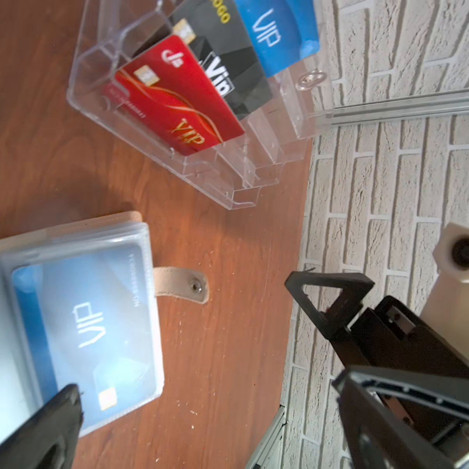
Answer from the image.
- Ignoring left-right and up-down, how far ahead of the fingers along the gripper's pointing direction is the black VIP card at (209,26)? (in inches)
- 4.0in from the fingertips.
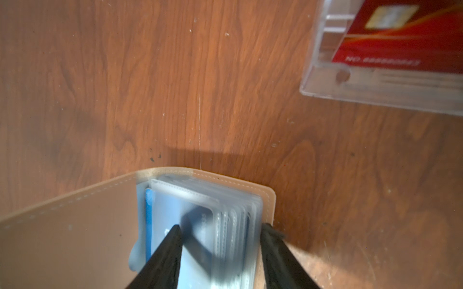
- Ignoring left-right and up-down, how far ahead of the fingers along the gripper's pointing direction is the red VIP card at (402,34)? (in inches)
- 0.3in from the fingertips.
